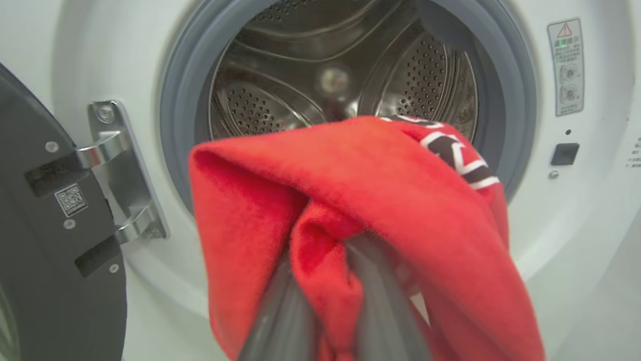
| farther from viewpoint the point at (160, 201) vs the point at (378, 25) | The point at (378, 25). |
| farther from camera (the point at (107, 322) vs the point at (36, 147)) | The point at (107, 322). |
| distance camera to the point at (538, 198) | 293 mm. |
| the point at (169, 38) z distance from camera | 231 mm. |
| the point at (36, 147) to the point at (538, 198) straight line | 428 mm. |
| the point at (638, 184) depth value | 261 mm. |
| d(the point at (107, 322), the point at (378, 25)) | 593 mm. |
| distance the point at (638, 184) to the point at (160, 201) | 474 mm. |
